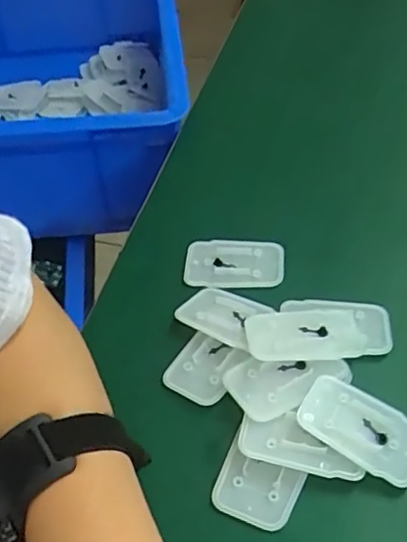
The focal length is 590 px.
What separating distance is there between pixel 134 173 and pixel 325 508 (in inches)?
15.05

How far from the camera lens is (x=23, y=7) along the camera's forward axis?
79.2cm

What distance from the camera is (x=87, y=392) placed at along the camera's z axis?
1.040ft

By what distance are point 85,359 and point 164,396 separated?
6.3 centimetres

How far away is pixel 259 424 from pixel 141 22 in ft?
1.97

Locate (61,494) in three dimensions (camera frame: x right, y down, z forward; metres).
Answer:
(-0.063, 0.099, 0.255)

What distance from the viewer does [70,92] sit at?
765mm

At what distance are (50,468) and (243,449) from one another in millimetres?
108

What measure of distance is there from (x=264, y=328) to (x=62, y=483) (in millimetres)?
162

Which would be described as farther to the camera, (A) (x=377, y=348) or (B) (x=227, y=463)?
(A) (x=377, y=348)

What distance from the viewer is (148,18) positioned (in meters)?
0.75

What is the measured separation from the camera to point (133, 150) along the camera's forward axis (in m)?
0.56

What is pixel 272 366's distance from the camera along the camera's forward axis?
1.145ft

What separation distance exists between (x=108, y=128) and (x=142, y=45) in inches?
11.86

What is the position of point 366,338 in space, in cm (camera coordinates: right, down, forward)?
(10.2, 4.3, 36.9)

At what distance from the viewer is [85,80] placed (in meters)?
0.78

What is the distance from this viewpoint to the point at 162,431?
1.126 feet

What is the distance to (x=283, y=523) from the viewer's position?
11.84 inches

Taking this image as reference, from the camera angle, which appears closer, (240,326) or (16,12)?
(240,326)

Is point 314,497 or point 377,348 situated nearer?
point 314,497

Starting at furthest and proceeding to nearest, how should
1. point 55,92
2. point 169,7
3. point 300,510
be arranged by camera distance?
point 55,92
point 169,7
point 300,510

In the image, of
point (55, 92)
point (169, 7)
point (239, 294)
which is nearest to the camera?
point (239, 294)

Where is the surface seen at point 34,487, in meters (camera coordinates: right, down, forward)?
(-0.077, 0.098, 0.261)
